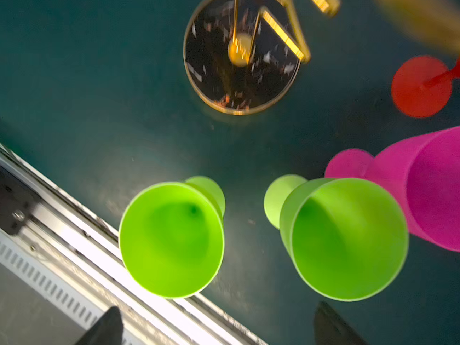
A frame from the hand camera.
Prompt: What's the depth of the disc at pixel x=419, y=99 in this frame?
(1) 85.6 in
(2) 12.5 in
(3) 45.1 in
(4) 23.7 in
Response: 2

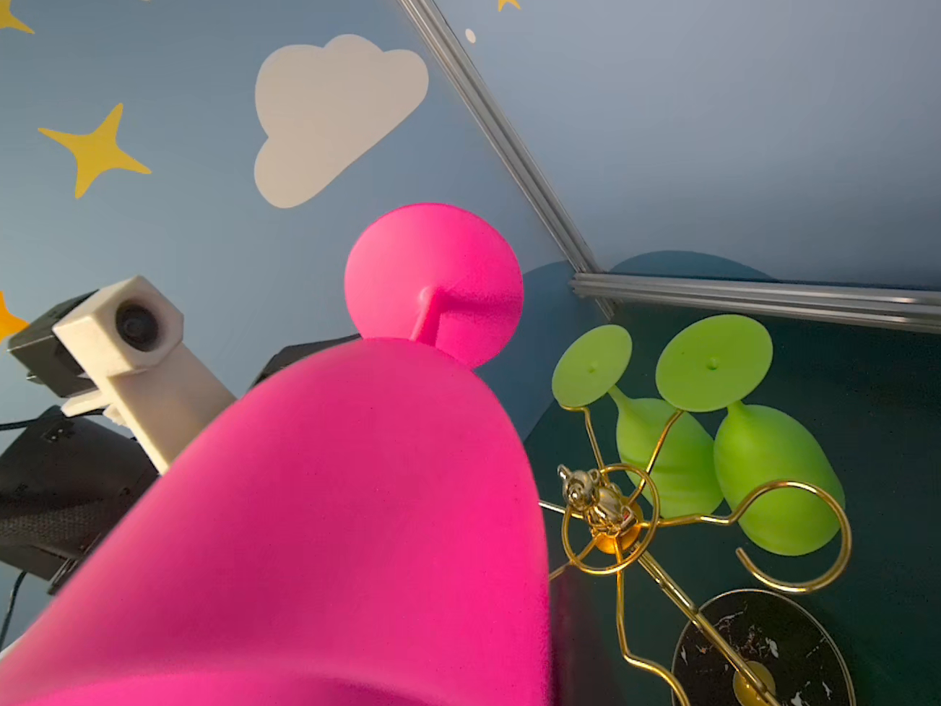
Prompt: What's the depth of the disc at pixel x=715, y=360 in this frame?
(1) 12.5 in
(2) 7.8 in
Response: 1

